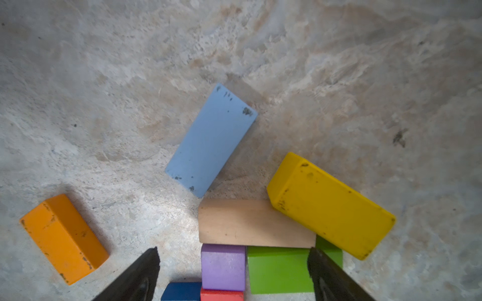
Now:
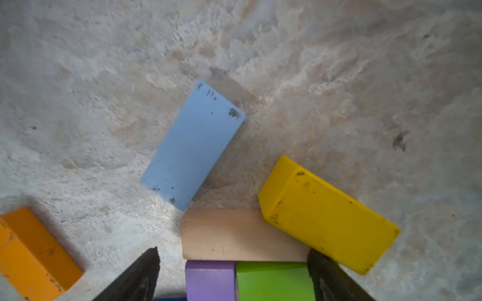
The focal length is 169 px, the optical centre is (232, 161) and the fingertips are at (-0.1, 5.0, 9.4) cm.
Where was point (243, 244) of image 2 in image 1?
[254, 230]
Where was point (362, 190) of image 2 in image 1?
[364, 183]
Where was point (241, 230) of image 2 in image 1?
[252, 216]
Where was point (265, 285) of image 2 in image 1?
[274, 270]
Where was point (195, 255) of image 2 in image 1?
[210, 239]
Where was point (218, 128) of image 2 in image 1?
[232, 125]
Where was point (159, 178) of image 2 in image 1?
[181, 168]
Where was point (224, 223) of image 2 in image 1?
[236, 210]
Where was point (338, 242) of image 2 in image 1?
[338, 228]
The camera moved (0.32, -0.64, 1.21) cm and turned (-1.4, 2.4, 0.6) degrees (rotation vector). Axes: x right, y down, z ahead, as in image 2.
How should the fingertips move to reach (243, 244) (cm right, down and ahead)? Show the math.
Match in image 1: (254, 230)
Lens distortion: small
Without the rotation = (254, 230) rotated by (1.4, -2.4, -0.6) degrees = (247, 225)
Disparity in y = 225 - 244 = -19 px
Pixels from centre = 225 - 161 = 64 px
Depth = (focal length · move down - pixels from centre · move ahead) / disparity = (169 · (-0.64) - 64 · 1.21) / (-19) = (-108.16 - 77.44) / (-19) = -185.6 / (-19) = 9.8 cm
Right of the camera ≈ 0.6 cm
Down from the camera ≈ 4.4 cm
Offset = (right, down, depth) - fingertips = (0.6, 4.4, 9.8) - (-0.1, 5.0, 9.4) = (0.7, -0.6, 0.4) cm
Between the fingers? maybe
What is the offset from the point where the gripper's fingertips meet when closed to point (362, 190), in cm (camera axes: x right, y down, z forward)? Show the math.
Match in image 1: (364, 183)
Lens distortion: small
Without the rotation = (364, 183) rotated by (1.4, -2.4, -0.6) degrees = (353, 177)
Disparity in y = 177 - 190 = -13 px
Pixels from centre = 177 - 161 = 16 px
Depth = (focal length · move down - pixels from centre · move ahead) / disparity = (169 · (-0.64) - 16 · 1.21) / (-13) = (-108.16 - 19.36) / (-13) = -127.52 / (-13) = 9.8 cm
Right of the camera ≈ 7.5 cm
Down from the camera ≈ 1.5 cm
Offset = (right, down, depth) - fingertips = (7.5, 1.5, 9.8) - (-0.1, 5.0, 9.4) = (7.6, -3.5, 0.4) cm
Between the fingers? no
